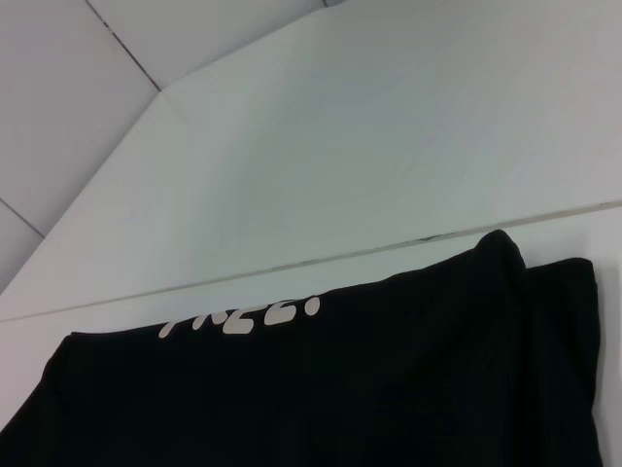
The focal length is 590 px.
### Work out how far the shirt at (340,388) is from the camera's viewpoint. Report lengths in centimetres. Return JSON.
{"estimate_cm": 36.6}

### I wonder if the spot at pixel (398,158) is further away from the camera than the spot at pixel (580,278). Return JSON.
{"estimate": true}

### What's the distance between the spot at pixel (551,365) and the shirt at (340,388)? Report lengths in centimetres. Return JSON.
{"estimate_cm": 12.7}

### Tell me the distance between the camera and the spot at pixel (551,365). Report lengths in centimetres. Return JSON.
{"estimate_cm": 29.7}

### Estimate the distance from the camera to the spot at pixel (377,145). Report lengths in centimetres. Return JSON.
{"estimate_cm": 56.8}

